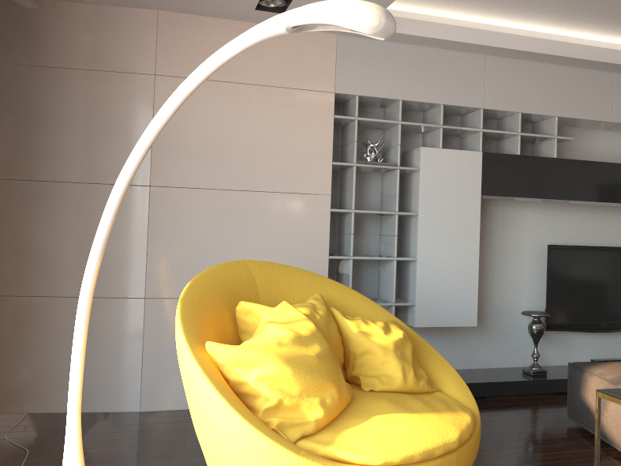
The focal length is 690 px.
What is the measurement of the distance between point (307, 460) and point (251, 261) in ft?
4.12

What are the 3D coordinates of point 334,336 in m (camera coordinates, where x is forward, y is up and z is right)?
(3.14, -0.47, 0.11)

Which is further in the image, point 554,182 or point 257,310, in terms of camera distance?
point 554,182

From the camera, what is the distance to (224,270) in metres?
3.15

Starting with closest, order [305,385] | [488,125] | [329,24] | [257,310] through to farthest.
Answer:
[329,24] < [305,385] < [257,310] < [488,125]

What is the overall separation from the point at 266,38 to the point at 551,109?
3.65 metres

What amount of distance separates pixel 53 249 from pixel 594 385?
10.9 ft

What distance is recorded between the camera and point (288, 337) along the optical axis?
2.71 meters

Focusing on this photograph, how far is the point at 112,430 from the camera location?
4.09 meters

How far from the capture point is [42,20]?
443 cm

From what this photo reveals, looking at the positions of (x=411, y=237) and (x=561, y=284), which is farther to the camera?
(x=561, y=284)

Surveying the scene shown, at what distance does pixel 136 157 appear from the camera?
2433 millimetres

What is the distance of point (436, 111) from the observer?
16.4 feet

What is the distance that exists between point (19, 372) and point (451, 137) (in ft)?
11.0

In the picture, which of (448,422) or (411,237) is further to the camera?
(411,237)

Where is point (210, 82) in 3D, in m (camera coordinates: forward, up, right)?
(4.54, 0.97, -0.63)

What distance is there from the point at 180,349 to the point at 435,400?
118 centimetres

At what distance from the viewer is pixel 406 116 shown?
17.1 ft

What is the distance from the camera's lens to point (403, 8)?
4.65 metres

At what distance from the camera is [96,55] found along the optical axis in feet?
14.6

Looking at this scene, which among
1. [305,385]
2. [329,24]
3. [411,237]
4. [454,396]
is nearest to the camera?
[329,24]

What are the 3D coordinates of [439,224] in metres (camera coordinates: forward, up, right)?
(4.91, 0.06, 0.92)

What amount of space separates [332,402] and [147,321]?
2139mm
